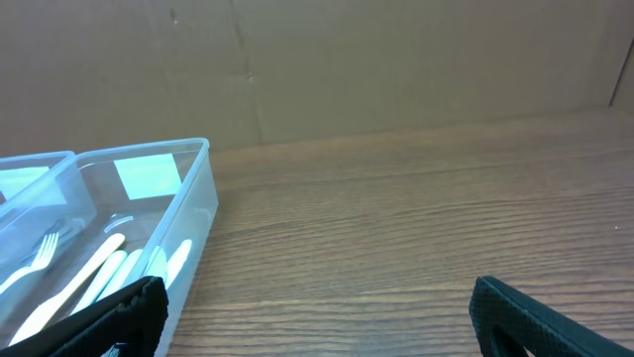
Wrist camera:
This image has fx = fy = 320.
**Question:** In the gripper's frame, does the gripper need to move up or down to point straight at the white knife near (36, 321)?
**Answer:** down

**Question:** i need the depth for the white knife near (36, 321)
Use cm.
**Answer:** about 30.7 cm

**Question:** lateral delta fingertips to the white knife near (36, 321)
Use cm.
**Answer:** 26.9 cm left

